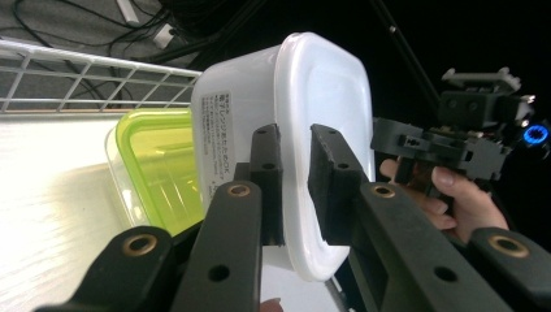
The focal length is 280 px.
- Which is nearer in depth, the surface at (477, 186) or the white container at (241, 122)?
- Should be the white container at (241, 122).
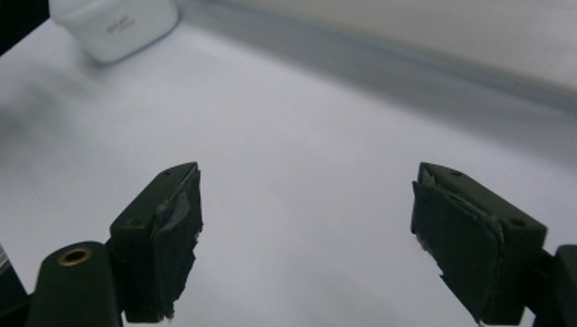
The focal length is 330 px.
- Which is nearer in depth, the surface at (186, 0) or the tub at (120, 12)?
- Should be the tub at (120, 12).
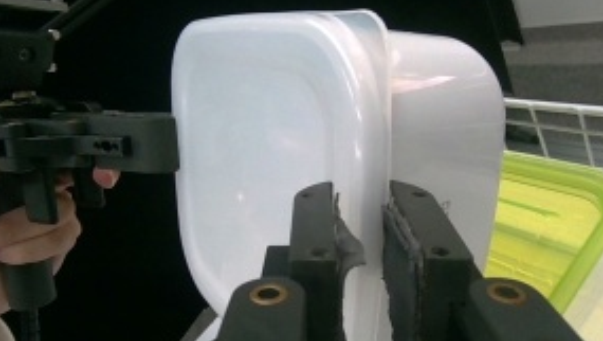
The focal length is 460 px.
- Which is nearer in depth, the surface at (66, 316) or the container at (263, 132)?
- Should be the container at (263, 132).
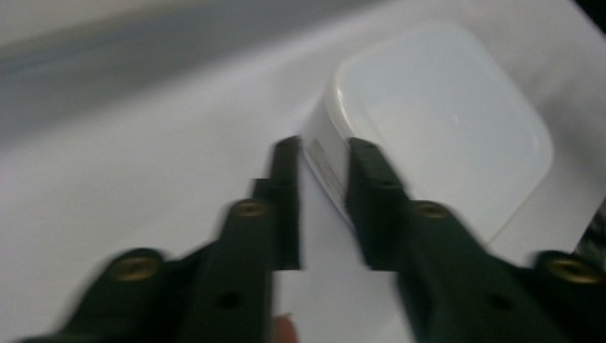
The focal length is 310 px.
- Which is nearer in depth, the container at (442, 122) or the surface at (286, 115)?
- Should be the container at (442, 122).
